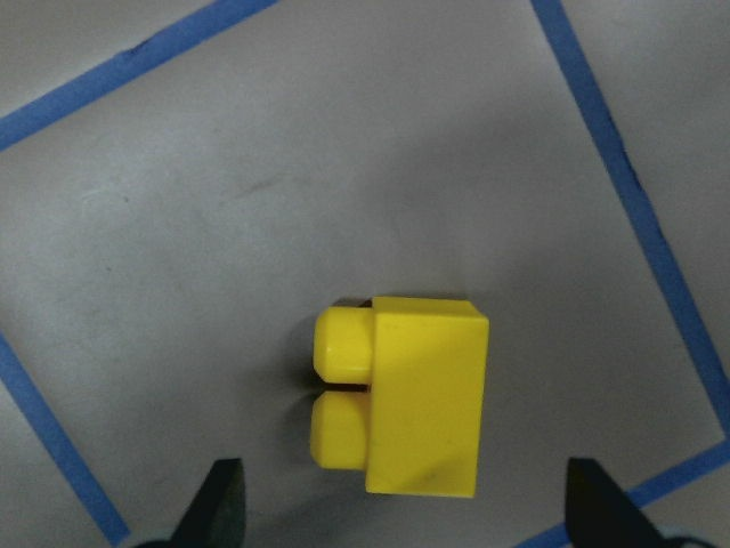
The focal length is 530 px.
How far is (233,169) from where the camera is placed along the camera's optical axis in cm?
19.1

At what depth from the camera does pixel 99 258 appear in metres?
0.194

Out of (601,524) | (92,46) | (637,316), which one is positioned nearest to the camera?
(601,524)

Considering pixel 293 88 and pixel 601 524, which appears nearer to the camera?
pixel 601 524

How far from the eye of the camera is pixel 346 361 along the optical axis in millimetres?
176

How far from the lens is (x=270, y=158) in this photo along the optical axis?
7.51 inches

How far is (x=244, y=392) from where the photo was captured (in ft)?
0.670

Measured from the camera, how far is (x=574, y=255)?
0.657 feet

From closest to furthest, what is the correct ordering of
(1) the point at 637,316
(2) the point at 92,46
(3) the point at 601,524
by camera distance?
(3) the point at 601,524, (2) the point at 92,46, (1) the point at 637,316

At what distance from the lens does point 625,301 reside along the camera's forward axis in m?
0.204

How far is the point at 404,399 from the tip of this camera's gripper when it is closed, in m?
0.022

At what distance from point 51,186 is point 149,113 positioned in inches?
1.75

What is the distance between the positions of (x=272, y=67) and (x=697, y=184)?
162mm

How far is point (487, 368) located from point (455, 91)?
0.105 meters

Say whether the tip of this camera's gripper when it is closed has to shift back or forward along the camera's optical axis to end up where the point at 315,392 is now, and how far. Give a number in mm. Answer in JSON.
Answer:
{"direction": "forward", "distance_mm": 45}

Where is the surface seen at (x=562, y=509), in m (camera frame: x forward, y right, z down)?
(0.217, 0.079, 0.097)

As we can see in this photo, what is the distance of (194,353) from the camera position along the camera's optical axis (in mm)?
201

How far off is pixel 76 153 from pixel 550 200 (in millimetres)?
173

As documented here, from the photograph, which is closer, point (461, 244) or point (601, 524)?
point (601, 524)

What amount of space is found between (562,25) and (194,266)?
0.521ft

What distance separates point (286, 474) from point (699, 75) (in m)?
0.216

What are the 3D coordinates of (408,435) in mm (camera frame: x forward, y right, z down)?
(177, 13, 54)

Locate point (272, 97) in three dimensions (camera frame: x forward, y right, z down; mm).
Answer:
(188, -35, -62)

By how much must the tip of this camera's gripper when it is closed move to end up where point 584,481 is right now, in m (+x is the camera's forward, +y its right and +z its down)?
(-0.026, 0.043, -0.005)

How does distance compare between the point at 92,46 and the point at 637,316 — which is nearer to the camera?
the point at 92,46

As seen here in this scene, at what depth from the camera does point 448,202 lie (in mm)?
195

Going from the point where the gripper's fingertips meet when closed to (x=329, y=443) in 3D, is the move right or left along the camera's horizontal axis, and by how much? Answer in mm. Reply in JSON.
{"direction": "left", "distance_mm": 26}
